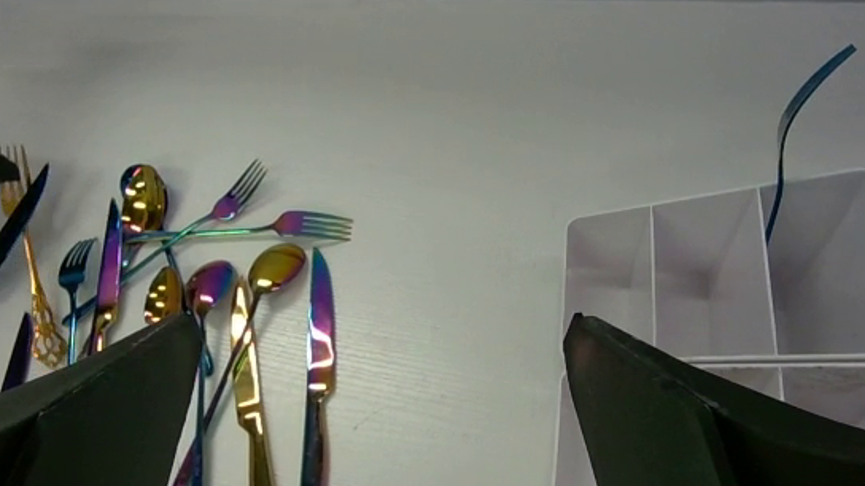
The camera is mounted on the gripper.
Input: Where along the depth axis is the long gold knife seen at x=247, y=370, counting from the camera? Tell me briefly.
Output: The depth is 460mm.
Input: how much to nudge the hand left or right for the long gold knife seen at x=247, y=370
Tell me briefly.
Output: Something like 97mm left.
